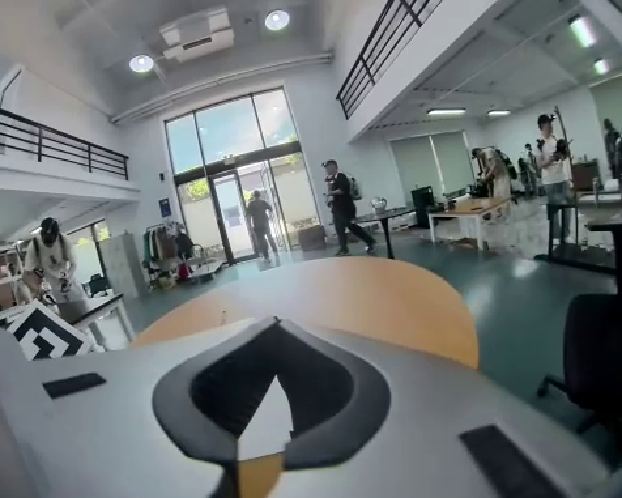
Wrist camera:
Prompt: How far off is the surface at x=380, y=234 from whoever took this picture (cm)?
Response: 414.7 centimeters

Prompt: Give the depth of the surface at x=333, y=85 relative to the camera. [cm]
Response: 376.0 centimeters

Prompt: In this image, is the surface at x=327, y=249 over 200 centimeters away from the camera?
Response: yes

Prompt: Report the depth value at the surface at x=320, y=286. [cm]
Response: 61.5 centimeters

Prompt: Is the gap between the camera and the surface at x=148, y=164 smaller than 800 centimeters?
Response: yes

